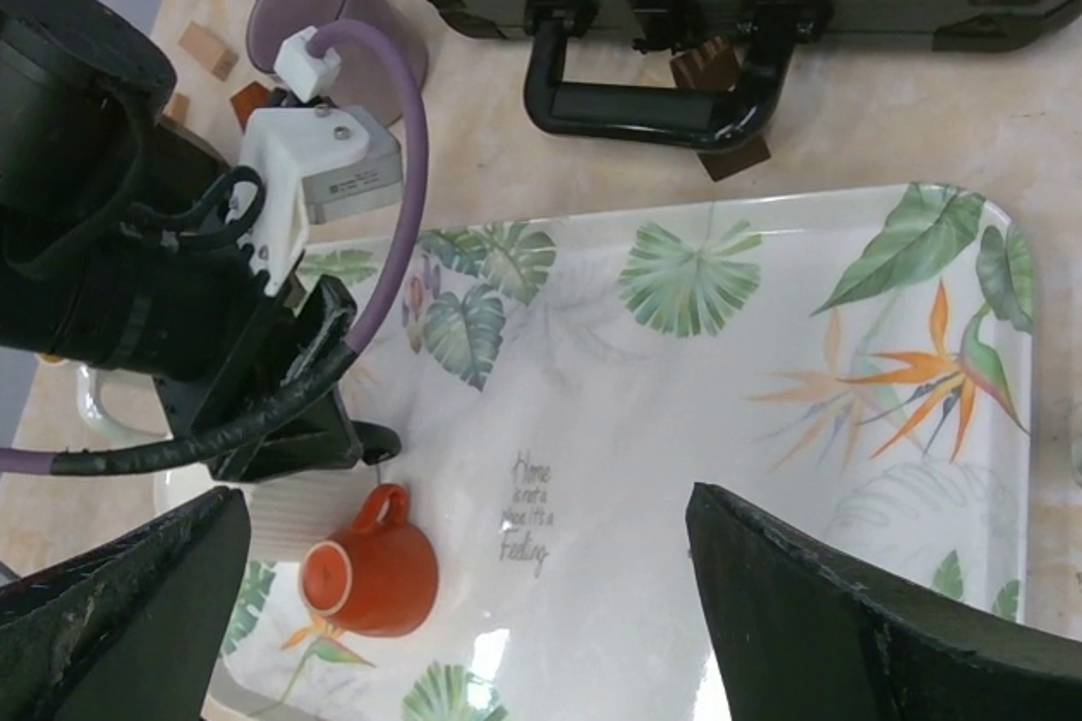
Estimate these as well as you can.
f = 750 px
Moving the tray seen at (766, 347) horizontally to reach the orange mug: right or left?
Left
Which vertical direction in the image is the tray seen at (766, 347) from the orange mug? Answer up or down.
Up
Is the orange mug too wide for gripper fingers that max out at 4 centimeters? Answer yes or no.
Yes
